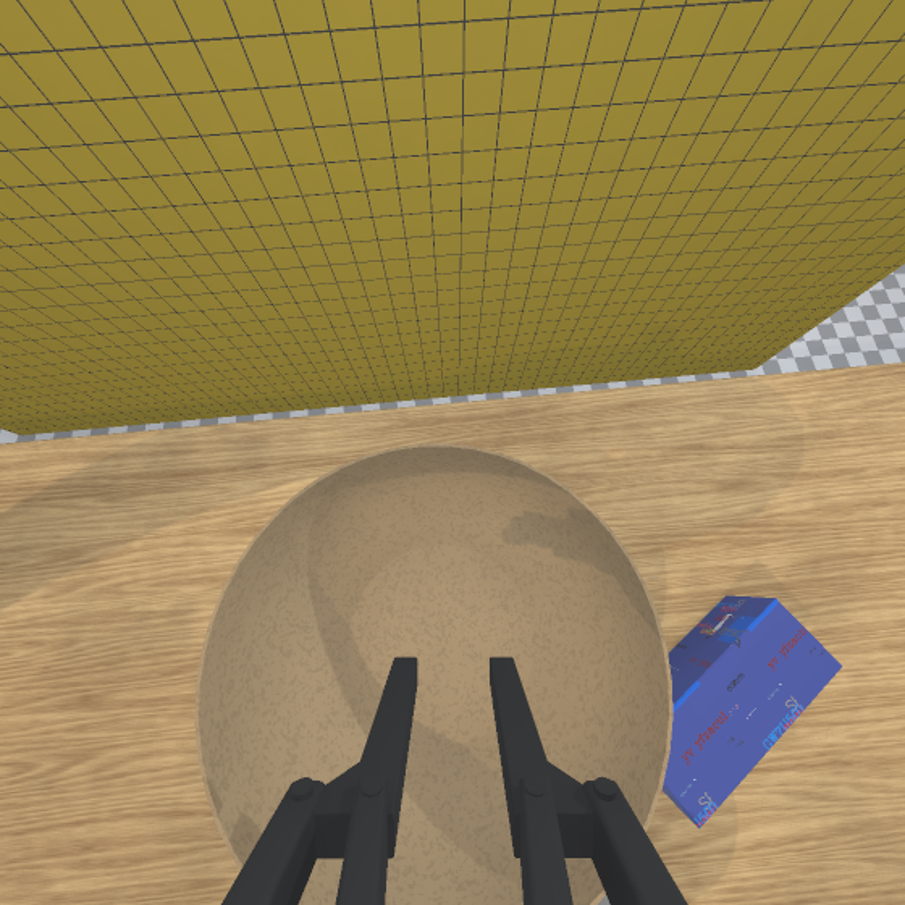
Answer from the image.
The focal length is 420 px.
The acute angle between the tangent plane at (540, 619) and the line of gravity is 49 degrees.
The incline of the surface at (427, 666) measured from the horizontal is 0 degrees.
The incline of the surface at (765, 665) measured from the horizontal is 0 degrees.
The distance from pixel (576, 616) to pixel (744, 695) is 9 cm.
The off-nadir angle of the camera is 17 degrees.
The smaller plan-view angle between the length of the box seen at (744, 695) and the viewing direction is 52 degrees.
